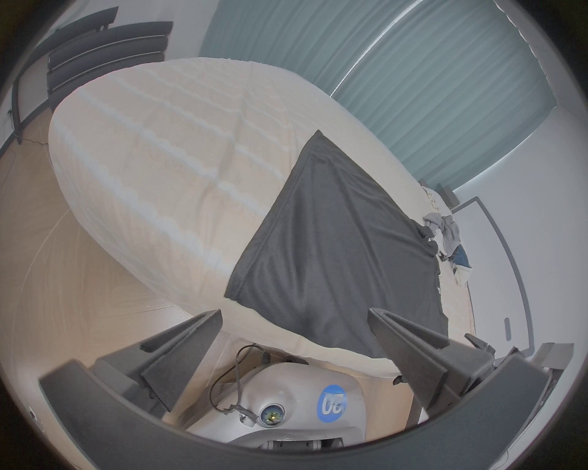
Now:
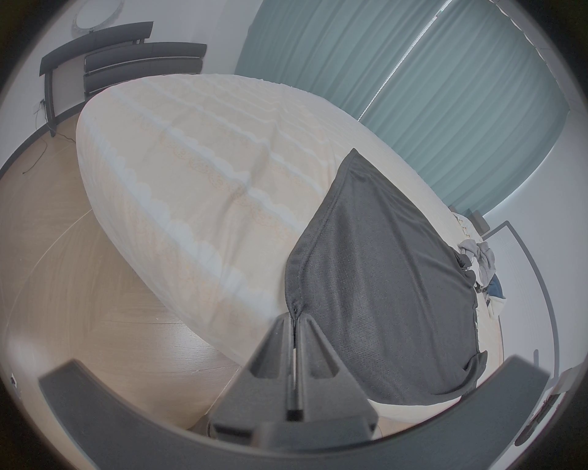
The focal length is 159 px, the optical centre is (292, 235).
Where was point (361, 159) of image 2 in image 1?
[324, 141]
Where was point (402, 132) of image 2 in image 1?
[375, 107]
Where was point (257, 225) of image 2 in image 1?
[227, 213]
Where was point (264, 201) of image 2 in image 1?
[232, 192]
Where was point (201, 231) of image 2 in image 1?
[184, 223]
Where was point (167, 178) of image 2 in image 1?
[149, 181]
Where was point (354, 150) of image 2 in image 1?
[318, 131]
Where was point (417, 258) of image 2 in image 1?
[372, 230]
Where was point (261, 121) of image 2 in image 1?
[227, 111]
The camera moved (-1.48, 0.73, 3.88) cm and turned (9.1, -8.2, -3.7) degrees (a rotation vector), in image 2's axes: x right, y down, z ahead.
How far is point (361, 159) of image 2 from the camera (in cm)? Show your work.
Match in image 1: (324, 141)
Lens distortion: too large to triangulate
Depth ≈ 33.7 cm
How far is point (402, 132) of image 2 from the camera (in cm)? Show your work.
Match in image 1: (375, 107)
Lens distortion: too large to triangulate
Depth ≈ 114.5 cm
